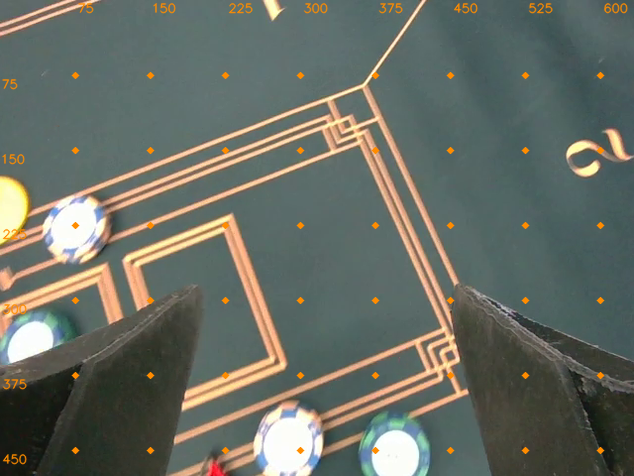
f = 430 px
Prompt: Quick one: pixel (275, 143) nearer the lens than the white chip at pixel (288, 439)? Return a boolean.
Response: False

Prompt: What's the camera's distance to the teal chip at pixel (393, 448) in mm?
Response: 247 millimeters.

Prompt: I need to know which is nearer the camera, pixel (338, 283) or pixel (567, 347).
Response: Pixel (567, 347).

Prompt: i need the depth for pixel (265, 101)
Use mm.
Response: 313 millimeters.

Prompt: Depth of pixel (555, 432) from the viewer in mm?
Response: 80 millimeters.

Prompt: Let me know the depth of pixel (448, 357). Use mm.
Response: 267 millimeters.

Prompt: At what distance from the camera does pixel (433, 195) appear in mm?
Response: 290 millimeters.

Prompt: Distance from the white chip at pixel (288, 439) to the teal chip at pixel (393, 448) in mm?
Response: 62 millimeters.

